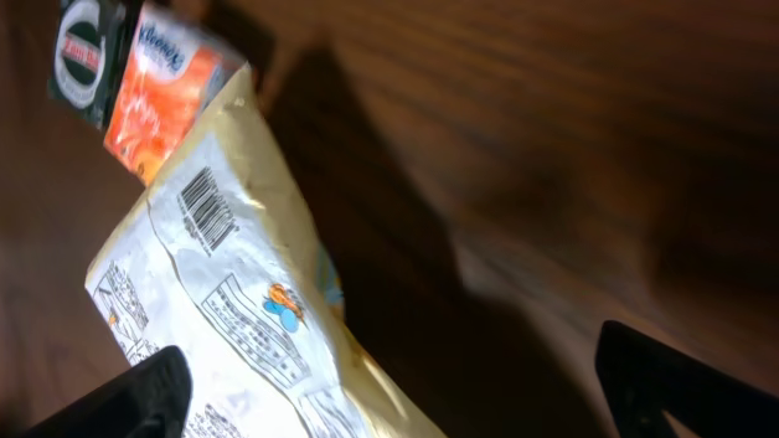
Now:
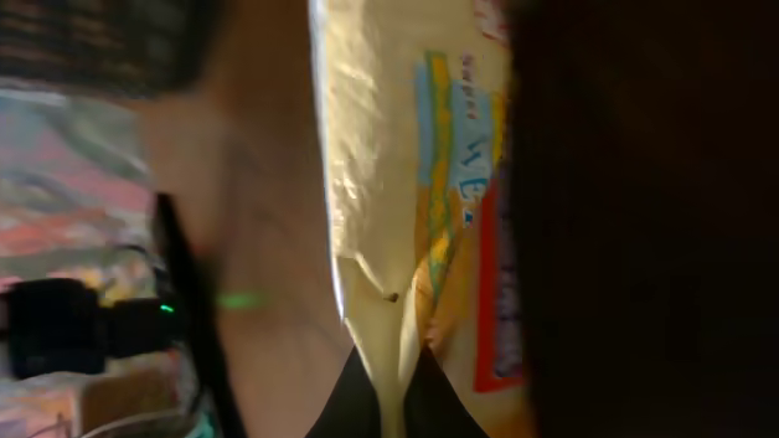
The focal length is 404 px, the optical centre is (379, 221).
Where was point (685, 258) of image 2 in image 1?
[387, 315]
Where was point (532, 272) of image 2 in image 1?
hidden
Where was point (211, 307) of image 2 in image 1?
out of view
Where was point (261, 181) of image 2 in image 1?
[45, 313]
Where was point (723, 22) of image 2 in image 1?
[356, 127]
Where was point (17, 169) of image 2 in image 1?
out of view
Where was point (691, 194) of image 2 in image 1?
[376, 262]
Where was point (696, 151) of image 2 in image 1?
[369, 228]
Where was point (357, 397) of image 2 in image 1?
on the gripper
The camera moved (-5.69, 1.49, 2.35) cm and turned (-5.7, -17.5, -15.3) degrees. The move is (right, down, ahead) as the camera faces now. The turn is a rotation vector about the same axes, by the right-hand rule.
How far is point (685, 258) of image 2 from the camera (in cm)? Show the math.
Same point in image 1: (387, 315)
Lens distortion: small
Without the rotation = (387, 315) rotated by (5.7, 17.5, 15.3) degrees = (491, 292)
Shift in x = 491 - 685 = -194 px
Pixels from centre = 491 - 379 = 112 px
Depth = (focal length * move right - pixels from centre * move ahead) / shift = (404 * (-5.69) - 112 * 2.35) / (-194) = (-2298.76 - 263.2) / (-194) = -2561.96 / (-194) = 13.2 cm
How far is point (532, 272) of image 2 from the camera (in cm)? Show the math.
Same point in image 1: hidden, so can't triangulate
Depth ≈ 16.8 cm
